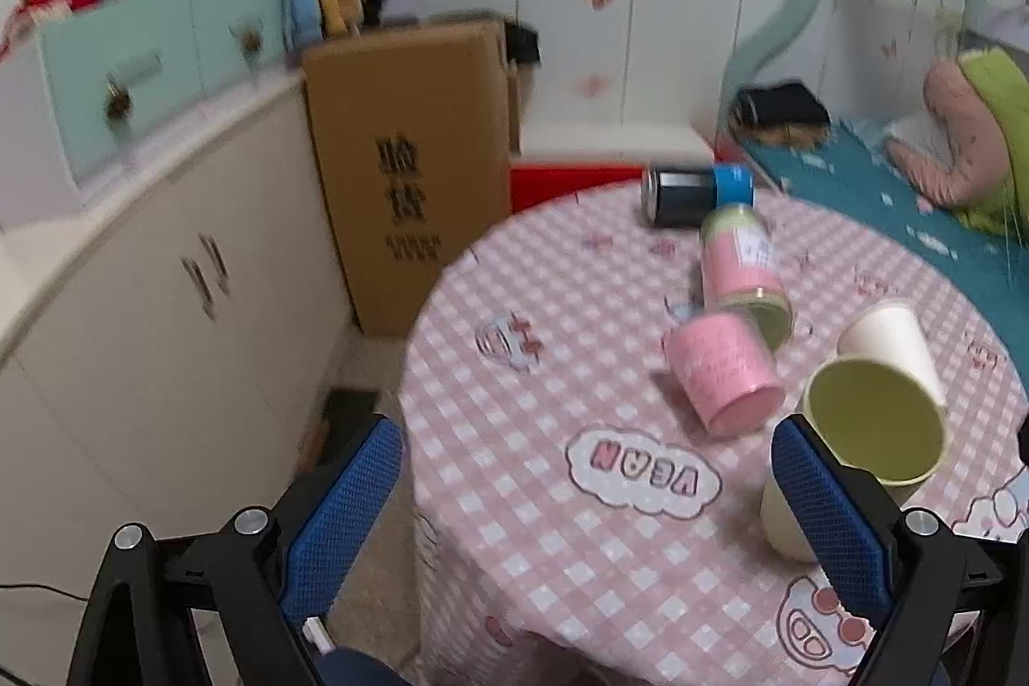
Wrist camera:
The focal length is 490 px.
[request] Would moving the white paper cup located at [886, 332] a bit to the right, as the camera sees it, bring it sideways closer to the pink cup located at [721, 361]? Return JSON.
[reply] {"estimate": "no"}
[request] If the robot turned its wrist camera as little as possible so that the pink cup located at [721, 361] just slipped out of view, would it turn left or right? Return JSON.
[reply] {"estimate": "left"}
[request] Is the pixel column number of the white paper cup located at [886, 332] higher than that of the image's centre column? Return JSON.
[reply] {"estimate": "yes"}
